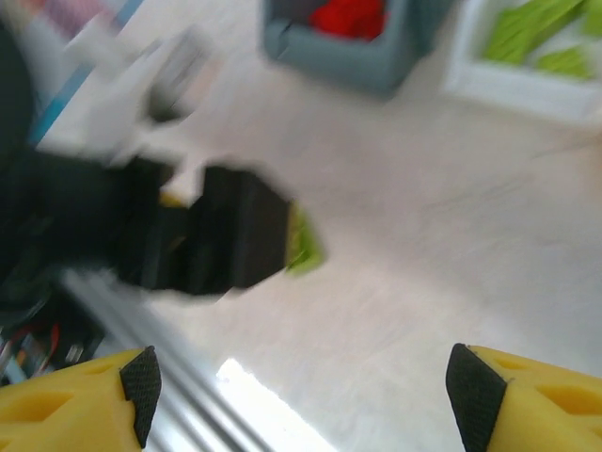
Measure the sideways offset of the small green brick at (569, 61) from the jaws. -> Just about 0.210 m to the right.
Please tell me the depth of the small green brick at (569, 61) as seen from the camera. -> It's 0.286 m away.
Gripper-frame vertical error to the small green brick at (569, 61)? -> Should be 0.062 m up.
